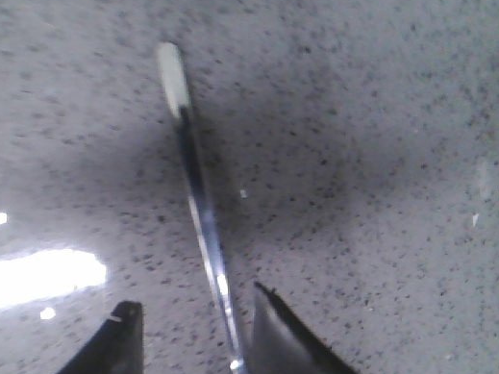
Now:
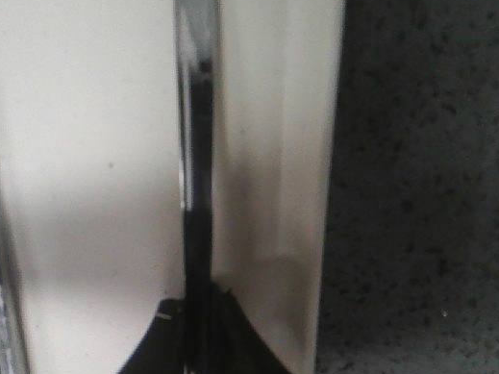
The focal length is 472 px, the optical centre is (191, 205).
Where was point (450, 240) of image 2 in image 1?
out of view
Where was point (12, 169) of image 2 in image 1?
out of view
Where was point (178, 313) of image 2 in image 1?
on the gripper
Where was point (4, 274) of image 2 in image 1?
out of view
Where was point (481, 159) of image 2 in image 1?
out of view
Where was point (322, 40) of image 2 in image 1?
out of view
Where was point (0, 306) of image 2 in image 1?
out of view
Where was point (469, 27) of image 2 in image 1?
out of view
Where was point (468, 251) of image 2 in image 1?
out of view
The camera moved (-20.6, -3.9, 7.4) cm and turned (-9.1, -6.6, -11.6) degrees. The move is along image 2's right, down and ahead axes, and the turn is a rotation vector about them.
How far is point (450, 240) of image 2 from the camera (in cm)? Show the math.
Match in image 1: out of view, so can't triangulate
Estimated depth ≈ 12.1 cm
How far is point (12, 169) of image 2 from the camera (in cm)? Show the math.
Match in image 1: out of view, so can't triangulate
Estimated depth ≈ 11.6 cm
